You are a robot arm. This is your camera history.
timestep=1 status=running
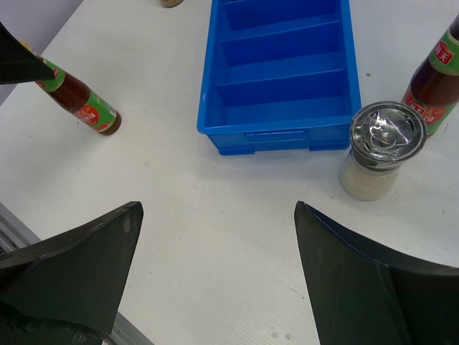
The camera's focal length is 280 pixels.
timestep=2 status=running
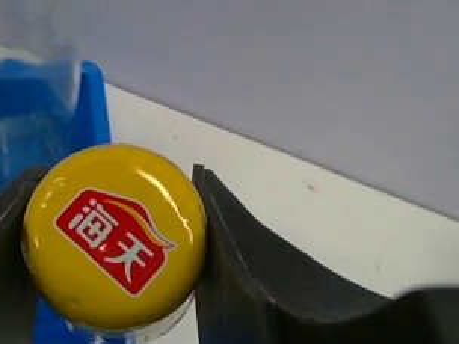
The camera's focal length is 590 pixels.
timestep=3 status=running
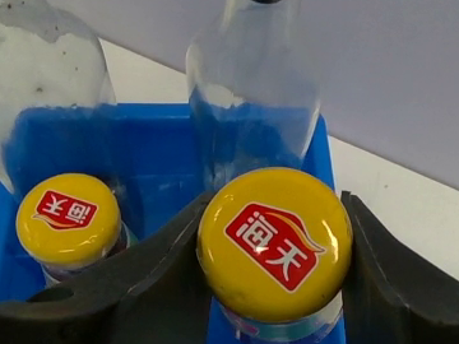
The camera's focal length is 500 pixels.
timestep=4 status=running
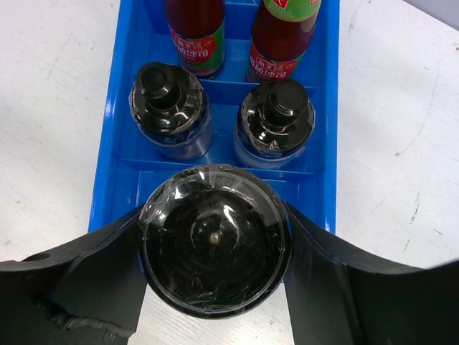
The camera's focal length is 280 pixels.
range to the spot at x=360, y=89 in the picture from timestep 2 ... 17 inches
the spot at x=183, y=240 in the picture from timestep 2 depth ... 4 inches
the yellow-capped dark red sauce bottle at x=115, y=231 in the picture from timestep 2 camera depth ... 4 inches
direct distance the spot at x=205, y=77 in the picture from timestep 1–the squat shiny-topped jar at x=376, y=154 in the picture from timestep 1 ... 10 inches
